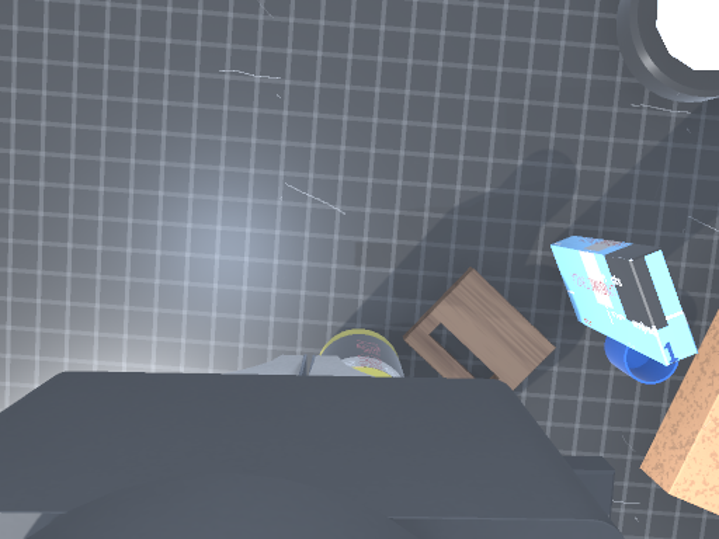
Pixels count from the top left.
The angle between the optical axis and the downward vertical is 6°.
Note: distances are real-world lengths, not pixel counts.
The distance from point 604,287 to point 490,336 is 7.8 cm.
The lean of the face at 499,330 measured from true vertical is 90°.
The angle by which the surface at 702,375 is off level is 90°.
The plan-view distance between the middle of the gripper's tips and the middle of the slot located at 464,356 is 8.9 cm.
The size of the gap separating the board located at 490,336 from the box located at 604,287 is 2.2 cm.
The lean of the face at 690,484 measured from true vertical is 90°.
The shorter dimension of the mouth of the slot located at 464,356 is 1.0 cm.
